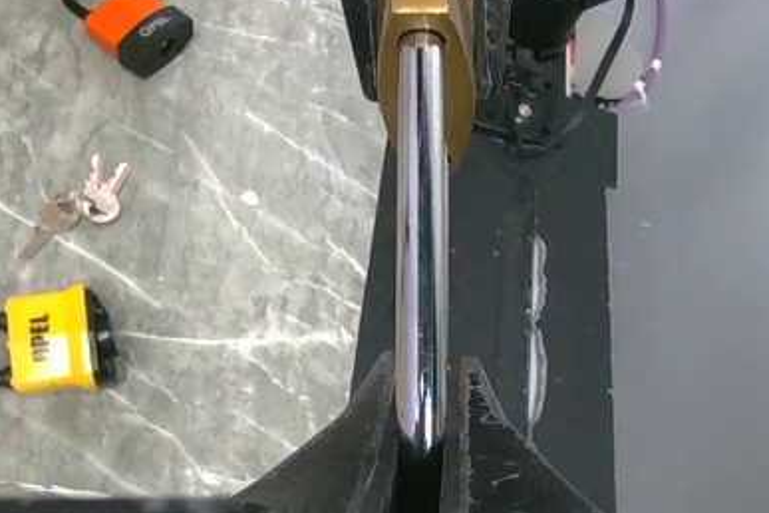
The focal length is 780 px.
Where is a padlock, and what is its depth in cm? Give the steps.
Position in the image: (62, 344)
Edges: (19, 296), (37, 390)
Size in the image = sqrt((37 - 19)^2 + (390 - 296)^2) = 96 px
True size: about 4.4 cm
Depth = focal length * true size / size in the image = 780 * 4.4 / 96 = 35.8 cm
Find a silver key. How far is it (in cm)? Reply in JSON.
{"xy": [62, 215], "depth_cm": 39.9}
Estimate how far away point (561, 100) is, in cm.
54.2
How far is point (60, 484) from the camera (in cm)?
34.9
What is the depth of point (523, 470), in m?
0.09
